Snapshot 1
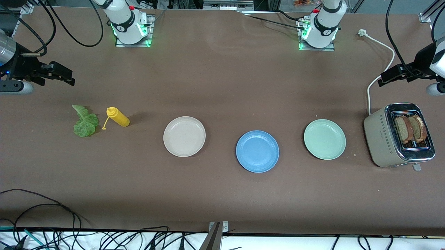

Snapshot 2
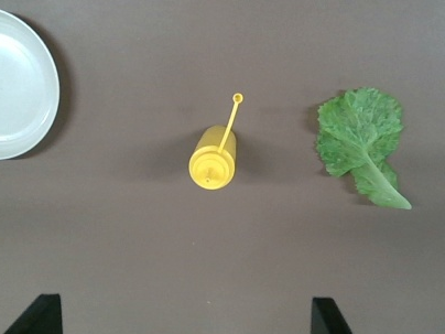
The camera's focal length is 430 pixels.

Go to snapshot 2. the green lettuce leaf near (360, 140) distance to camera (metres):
0.545
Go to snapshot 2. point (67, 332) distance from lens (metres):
0.663
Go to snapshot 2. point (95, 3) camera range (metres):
0.536
